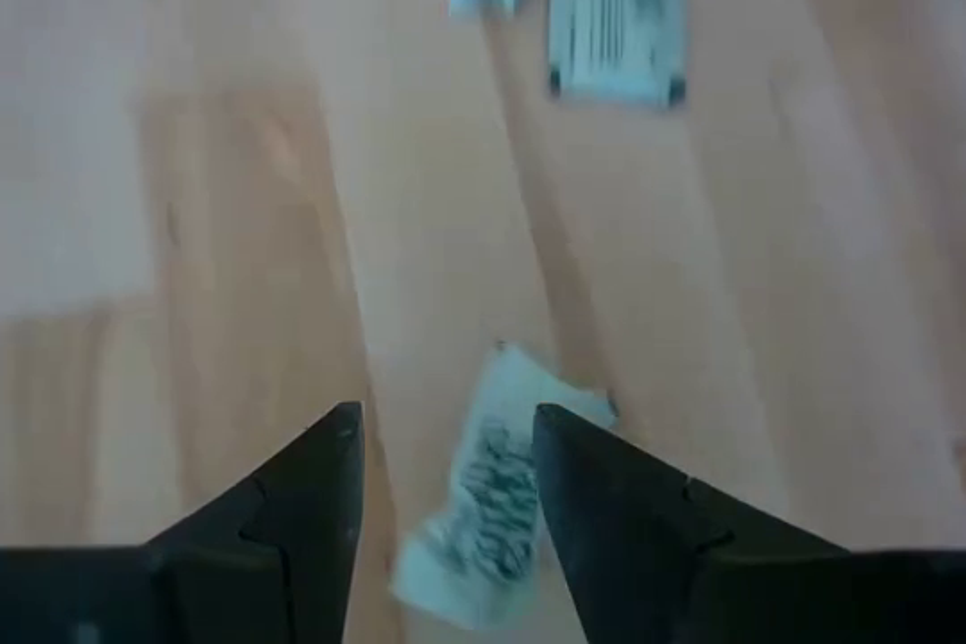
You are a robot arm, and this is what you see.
Which way and how far, horizontally and vertically, to line the fingers up with the flat-lying sachet at x=492, y=512 in inches? Round it.
Answer: You point straight at the flat-lying sachet at x=492, y=512 after moving 0 inches right and 1 inch down.
Say the depth of the flat-lying sachet at x=492, y=512. In inches, please. Round it.
Answer: The scene depth at the flat-lying sachet at x=492, y=512 is 5 inches.
